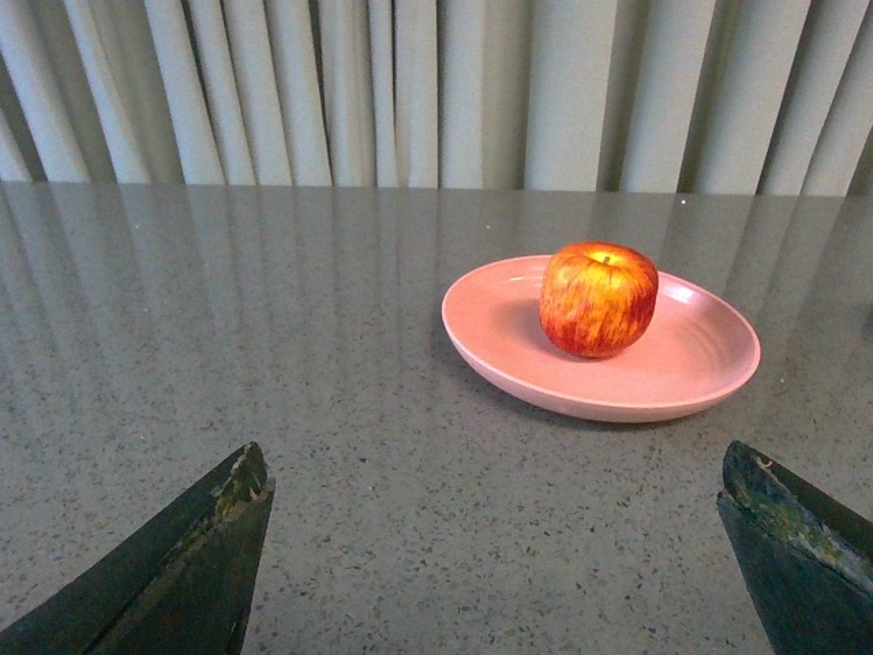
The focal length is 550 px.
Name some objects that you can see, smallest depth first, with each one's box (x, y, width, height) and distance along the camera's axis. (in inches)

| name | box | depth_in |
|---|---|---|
| red apple | [539, 242, 120, 116] | 12.1 |
| pink plate | [442, 255, 319, 167] | 13.9 |
| white curtain | [0, 0, 873, 195] | 26.7 |

